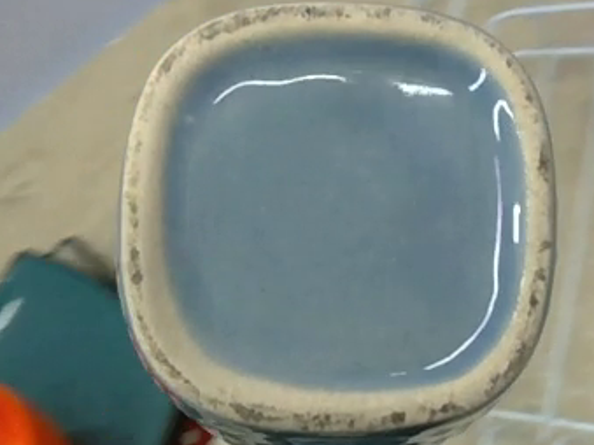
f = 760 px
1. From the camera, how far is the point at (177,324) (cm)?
That's 7.3 cm.
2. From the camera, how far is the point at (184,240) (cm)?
That's 7.5 cm.
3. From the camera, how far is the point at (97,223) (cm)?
That's 54.2 cm.
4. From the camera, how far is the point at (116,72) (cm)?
That's 59.7 cm.
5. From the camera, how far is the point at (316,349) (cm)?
That's 7.3 cm.
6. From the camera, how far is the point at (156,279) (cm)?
That's 7.4 cm.
